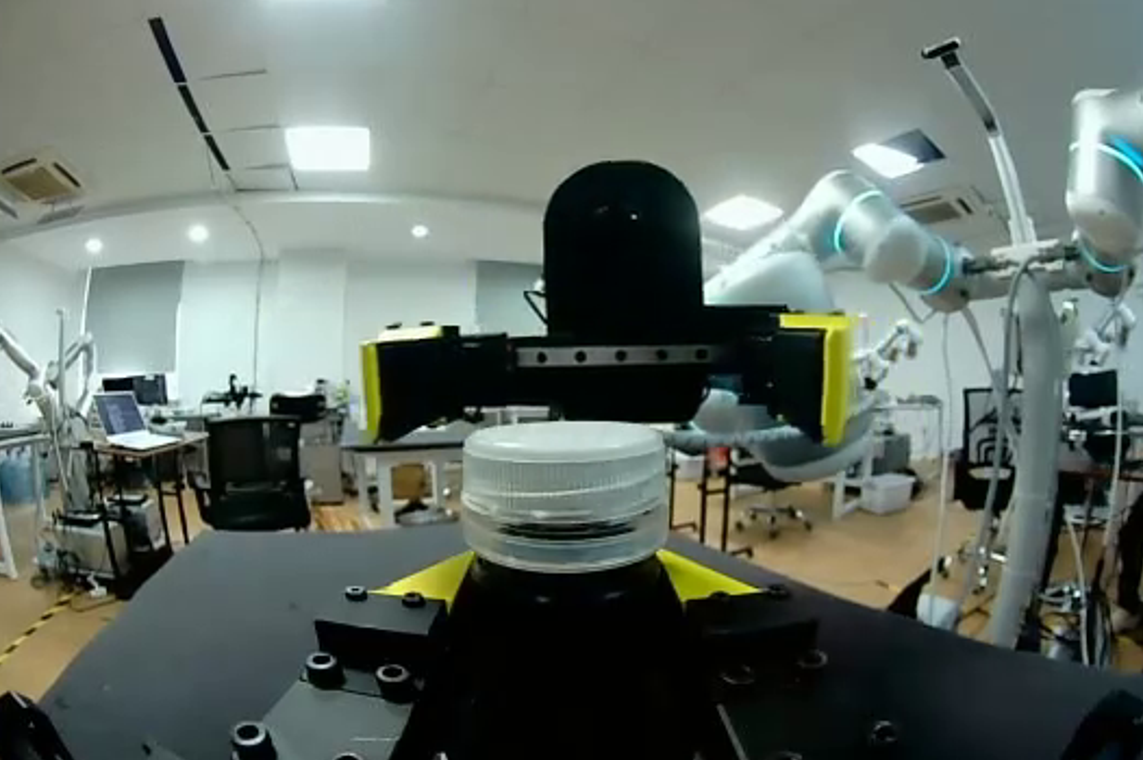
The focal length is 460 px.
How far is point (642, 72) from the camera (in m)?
1.607
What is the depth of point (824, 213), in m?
0.550
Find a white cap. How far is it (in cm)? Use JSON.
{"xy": [563, 496], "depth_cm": 8.4}
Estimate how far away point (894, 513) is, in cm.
285.7
